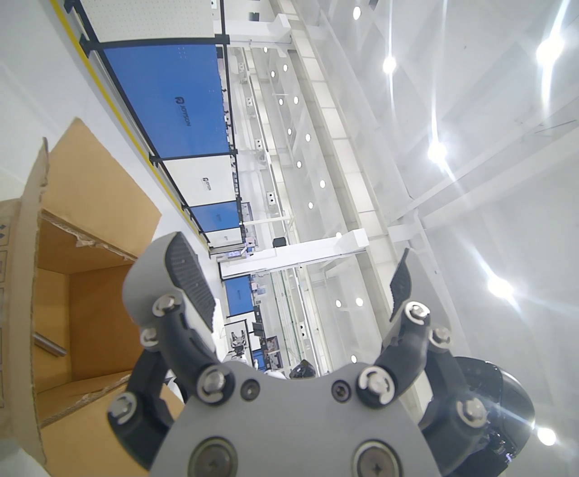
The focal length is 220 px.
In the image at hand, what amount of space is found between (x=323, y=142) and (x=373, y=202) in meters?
2.524

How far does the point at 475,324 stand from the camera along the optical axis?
3.836 m

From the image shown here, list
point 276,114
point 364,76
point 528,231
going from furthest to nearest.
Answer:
1. point 276,114
2. point 364,76
3. point 528,231

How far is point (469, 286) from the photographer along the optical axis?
3.873 m

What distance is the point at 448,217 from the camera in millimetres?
4058

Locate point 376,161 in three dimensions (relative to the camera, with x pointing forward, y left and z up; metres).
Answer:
(5.273, -1.978, 1.904)

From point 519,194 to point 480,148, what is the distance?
95.4cm

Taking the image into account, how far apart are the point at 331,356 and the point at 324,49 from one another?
31.192 feet

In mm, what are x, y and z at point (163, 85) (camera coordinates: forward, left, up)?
(1958, 1259, 1453)

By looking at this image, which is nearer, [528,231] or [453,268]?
[528,231]

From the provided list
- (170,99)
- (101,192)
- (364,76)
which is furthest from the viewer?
(364,76)

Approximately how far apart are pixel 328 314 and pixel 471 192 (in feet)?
17.602

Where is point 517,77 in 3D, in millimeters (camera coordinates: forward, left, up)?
(2645, -3131, 2289)

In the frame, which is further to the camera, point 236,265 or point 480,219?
point 236,265

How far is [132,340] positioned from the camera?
1.405 ft

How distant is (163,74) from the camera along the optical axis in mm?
1870

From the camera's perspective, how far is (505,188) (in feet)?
10.301

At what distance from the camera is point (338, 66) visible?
5.780m

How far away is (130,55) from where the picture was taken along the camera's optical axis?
5.522 ft

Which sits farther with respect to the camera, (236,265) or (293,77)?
(293,77)

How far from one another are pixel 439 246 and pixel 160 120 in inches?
198.76

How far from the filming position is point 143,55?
1.703 metres

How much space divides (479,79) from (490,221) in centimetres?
227.4
